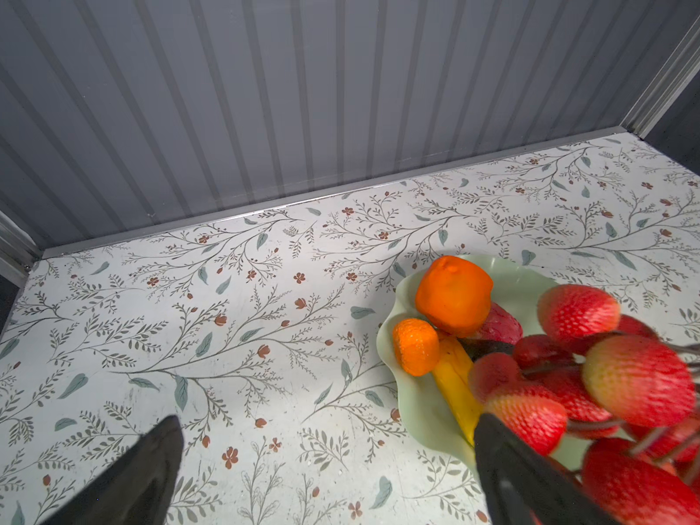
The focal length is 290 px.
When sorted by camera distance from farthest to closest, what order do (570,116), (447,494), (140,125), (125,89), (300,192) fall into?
(570,116) → (300,192) → (140,125) → (125,89) → (447,494)

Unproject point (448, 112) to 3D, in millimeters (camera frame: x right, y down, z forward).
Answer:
(170, -246, 531)

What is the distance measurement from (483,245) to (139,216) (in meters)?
0.565

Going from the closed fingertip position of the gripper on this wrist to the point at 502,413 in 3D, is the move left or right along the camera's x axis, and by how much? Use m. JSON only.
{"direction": "right", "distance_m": 0.093}

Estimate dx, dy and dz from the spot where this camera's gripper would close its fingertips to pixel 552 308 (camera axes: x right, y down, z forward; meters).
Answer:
(0.130, -0.025, 0.096)

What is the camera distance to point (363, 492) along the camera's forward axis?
0.912 ft

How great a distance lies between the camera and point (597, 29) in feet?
1.669

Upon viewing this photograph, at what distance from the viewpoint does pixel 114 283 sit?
401 millimetres

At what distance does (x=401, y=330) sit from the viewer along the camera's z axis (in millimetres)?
287

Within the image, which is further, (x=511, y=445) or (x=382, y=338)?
(x=382, y=338)

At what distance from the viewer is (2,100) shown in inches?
12.49

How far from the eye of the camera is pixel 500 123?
1.924 ft

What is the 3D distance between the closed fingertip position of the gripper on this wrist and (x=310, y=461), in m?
0.239

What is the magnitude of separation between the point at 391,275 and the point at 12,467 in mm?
463

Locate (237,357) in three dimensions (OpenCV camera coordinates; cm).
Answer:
(-13.7, 10.7, 34.7)

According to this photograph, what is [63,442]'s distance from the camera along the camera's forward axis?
28.7 cm

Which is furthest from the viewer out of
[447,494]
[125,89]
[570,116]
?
[570,116]

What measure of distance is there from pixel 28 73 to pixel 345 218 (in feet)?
1.390

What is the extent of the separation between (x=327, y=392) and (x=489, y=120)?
536 mm

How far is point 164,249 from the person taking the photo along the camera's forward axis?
17.32 inches

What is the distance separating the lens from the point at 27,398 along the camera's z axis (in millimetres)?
309

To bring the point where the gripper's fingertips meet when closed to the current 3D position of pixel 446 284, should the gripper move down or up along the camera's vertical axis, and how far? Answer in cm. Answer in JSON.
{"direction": "up", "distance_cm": 3.1}

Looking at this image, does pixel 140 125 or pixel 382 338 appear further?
pixel 140 125

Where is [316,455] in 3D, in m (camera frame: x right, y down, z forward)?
(-0.034, 0.180, 0.293)

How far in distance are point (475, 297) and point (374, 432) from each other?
164 millimetres

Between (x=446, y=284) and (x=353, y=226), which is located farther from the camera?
(x=353, y=226)

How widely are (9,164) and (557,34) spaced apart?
0.826m
